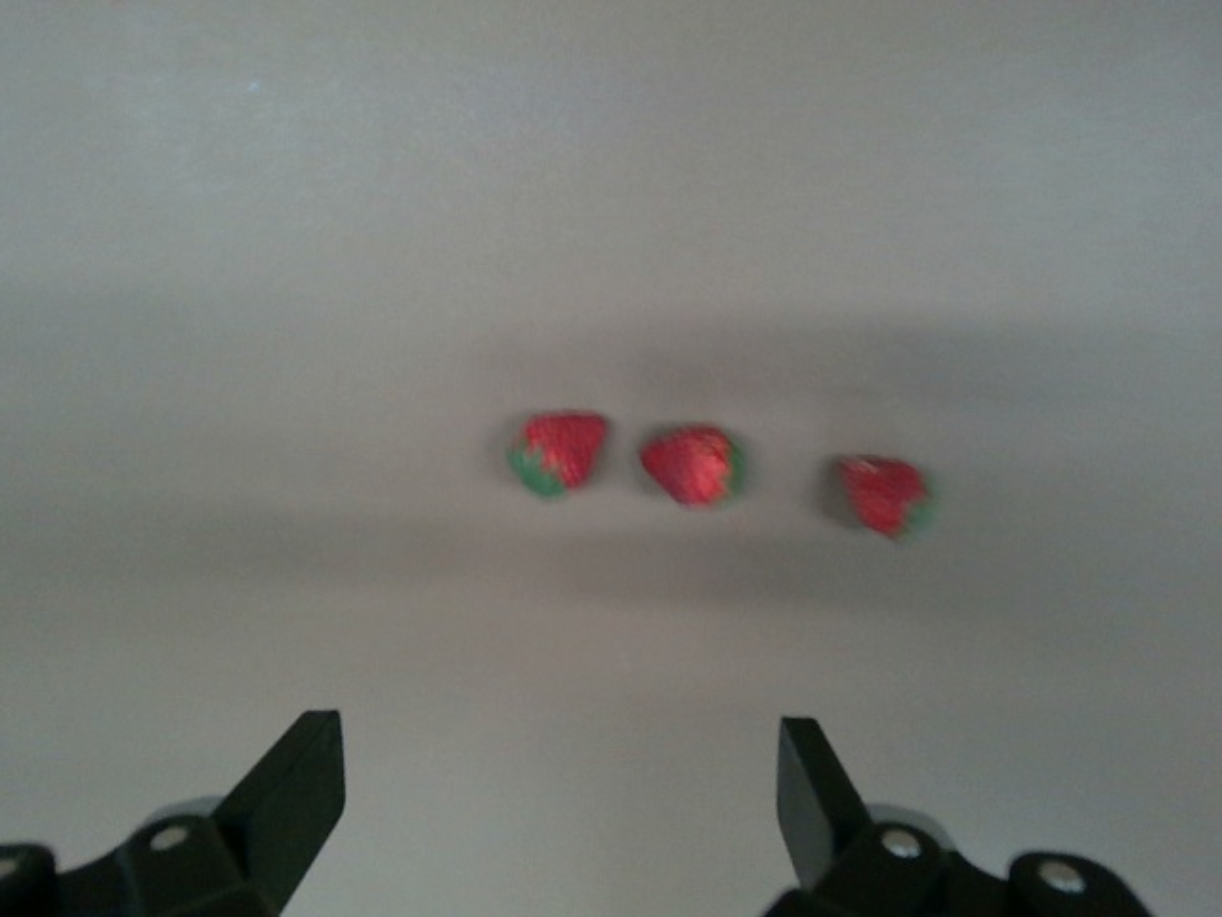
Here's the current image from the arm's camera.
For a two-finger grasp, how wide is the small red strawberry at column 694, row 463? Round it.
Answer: Somewhere near 3 cm.
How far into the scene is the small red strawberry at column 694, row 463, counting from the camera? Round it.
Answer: Maybe 28 cm.
